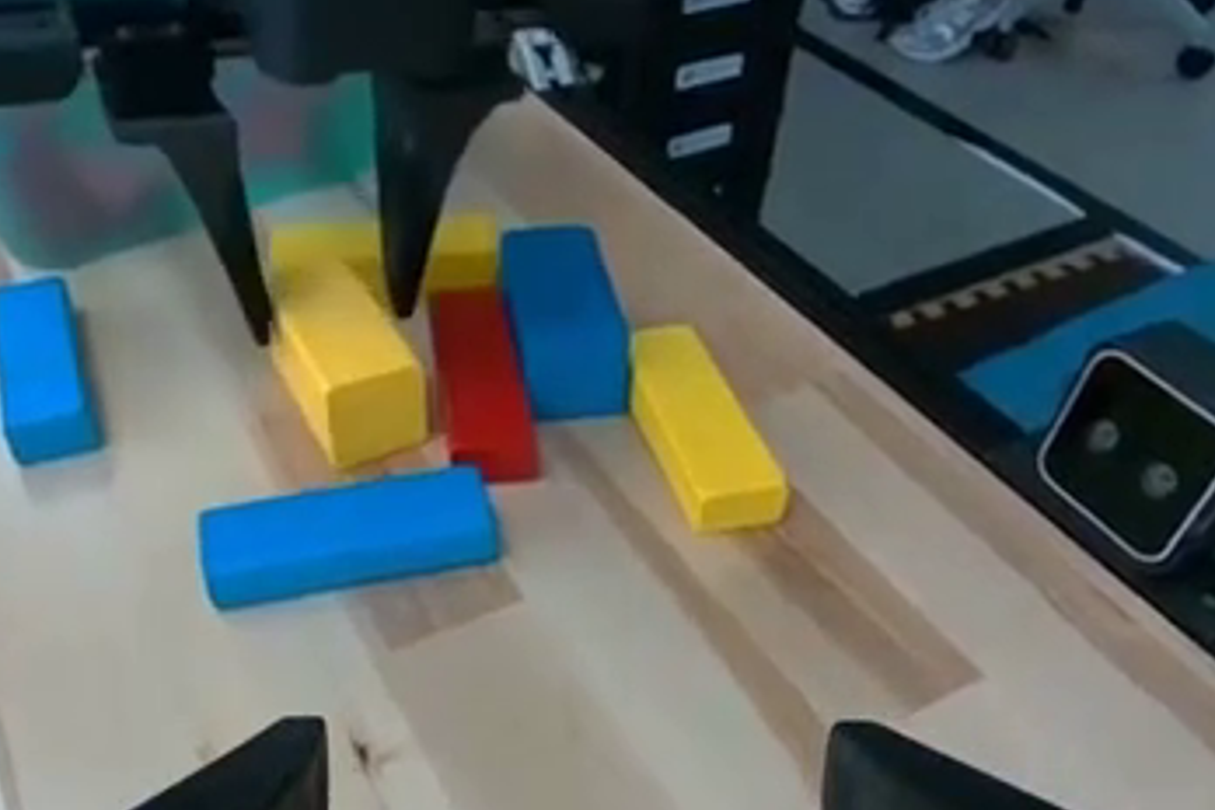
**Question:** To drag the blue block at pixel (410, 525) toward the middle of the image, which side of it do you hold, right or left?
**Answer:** right

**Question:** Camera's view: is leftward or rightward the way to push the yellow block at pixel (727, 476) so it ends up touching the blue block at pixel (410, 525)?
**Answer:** leftward

